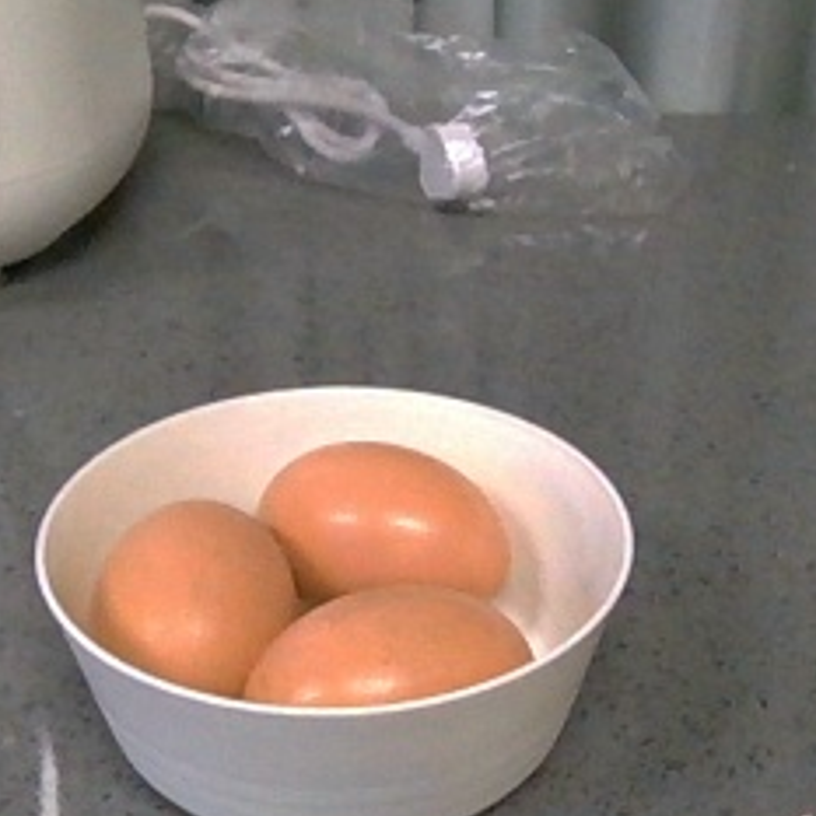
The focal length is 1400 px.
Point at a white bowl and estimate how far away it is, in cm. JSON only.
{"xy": [400, 768], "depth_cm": 24.1}
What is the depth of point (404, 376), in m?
0.443
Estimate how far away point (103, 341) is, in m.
0.467
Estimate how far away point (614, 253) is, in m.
0.531
